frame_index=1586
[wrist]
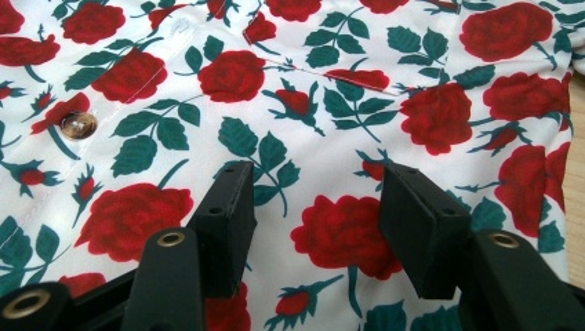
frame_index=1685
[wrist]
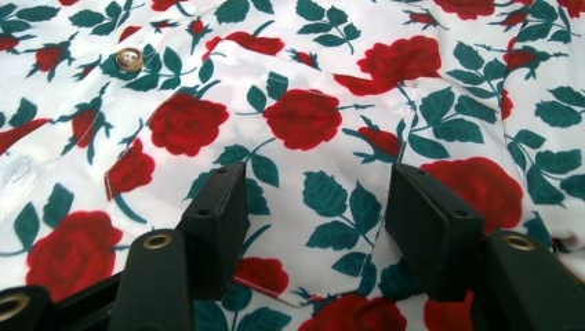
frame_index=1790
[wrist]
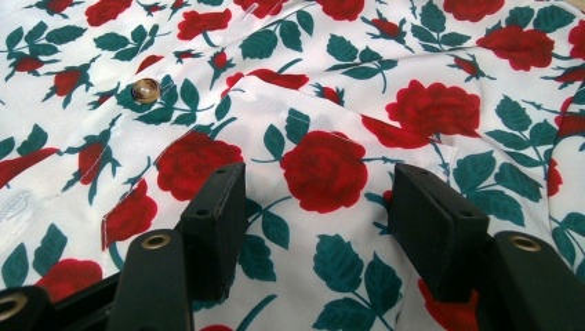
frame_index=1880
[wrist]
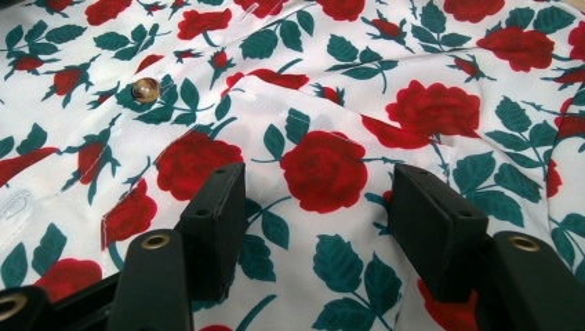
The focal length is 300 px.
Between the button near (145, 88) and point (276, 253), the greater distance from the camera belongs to the button near (145, 88).
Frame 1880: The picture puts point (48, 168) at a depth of 12.0 cm.
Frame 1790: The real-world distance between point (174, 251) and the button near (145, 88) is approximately 10.2 cm.
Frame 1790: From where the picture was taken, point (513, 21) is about 15.8 cm away.
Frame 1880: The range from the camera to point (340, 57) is 15.2 cm.
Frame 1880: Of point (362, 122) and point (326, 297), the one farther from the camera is point (362, 122).
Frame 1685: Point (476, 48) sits 15.4 cm from the camera.
